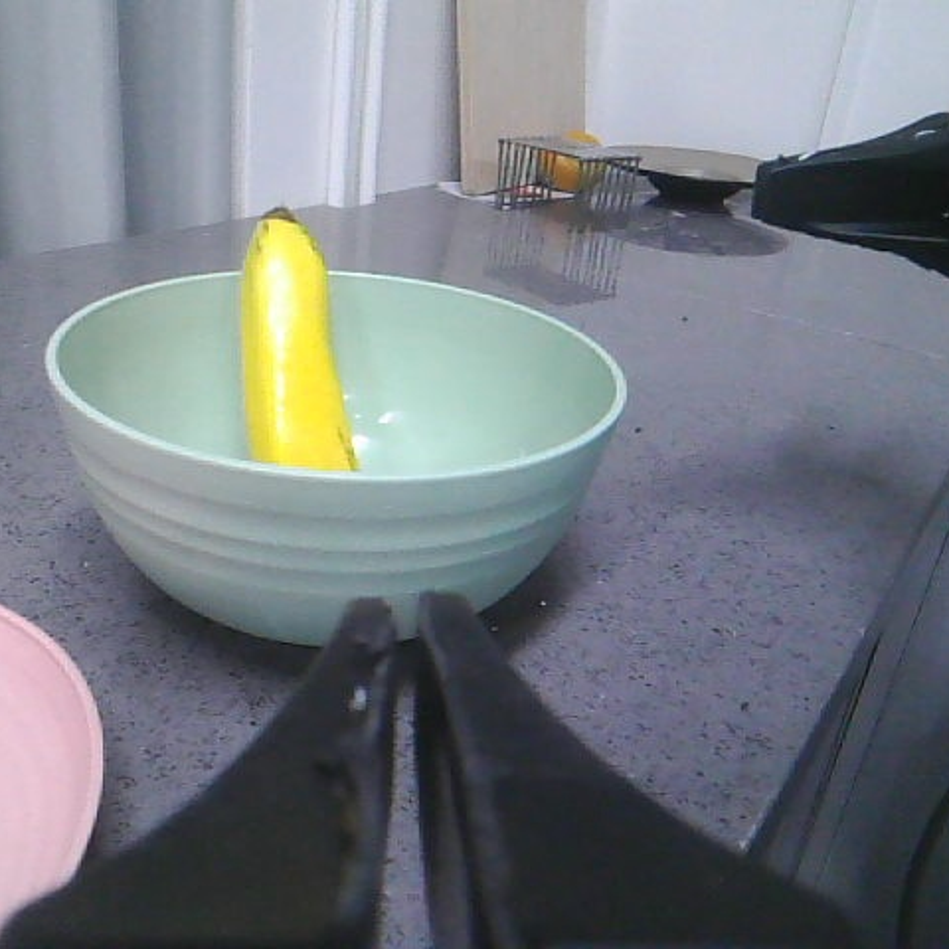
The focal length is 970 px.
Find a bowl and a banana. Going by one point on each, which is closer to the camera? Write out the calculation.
Bowl: pixel (485, 406), depth ≈ 41.8 cm
Banana: pixel (295, 410), depth ≈ 37.8 cm
Comparison: 37.8 < 41.8
Answer: banana
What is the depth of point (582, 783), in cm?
7.2
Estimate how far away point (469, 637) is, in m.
0.10
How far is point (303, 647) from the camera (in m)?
0.34
